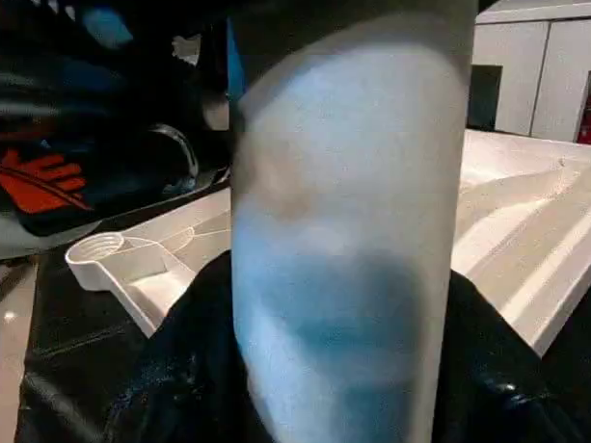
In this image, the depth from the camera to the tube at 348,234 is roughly 2.4 inches.
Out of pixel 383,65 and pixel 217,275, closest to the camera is pixel 383,65.
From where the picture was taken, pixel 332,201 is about 2.4 inches away.
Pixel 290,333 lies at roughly 2.6 inches from the camera.
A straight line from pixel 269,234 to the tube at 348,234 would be 0.5 inches long.
